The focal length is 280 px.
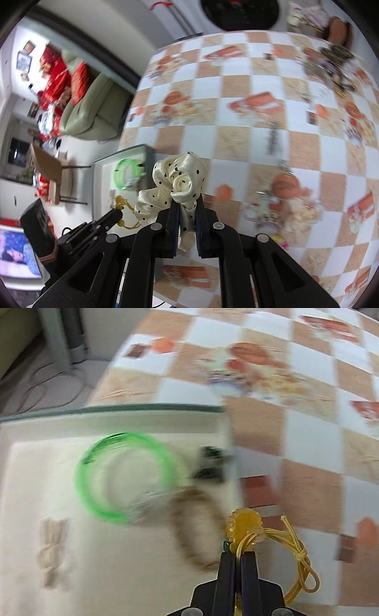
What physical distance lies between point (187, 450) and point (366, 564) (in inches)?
7.62

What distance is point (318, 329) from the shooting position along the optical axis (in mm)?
360

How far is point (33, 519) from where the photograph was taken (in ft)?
0.661

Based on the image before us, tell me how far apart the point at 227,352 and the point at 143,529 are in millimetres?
225

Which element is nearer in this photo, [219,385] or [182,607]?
[182,607]

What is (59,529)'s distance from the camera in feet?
0.653

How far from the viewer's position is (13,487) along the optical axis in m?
0.214

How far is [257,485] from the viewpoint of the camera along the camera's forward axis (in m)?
0.233

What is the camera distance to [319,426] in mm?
270

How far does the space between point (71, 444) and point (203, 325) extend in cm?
22.4

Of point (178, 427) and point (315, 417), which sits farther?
point (315, 417)

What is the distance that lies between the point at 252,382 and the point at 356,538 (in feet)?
0.639

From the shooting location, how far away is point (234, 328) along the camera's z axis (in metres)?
0.336

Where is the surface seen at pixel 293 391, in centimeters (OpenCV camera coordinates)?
(11.5, -8.3, 29.1)

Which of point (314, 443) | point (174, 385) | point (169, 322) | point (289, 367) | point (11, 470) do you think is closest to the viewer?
point (11, 470)

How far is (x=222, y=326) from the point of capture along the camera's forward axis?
1.102 feet

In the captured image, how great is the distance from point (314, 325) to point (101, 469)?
370 mm

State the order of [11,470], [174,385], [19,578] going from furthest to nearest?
[174,385] > [11,470] > [19,578]

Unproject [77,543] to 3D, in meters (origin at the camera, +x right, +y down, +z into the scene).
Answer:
(-0.088, 0.060, 0.195)

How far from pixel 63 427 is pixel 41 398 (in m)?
0.908

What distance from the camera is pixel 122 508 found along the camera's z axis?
21.1 cm

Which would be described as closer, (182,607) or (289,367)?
(182,607)

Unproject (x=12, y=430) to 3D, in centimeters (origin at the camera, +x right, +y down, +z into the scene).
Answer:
(-16.5, -3.3, 21.8)
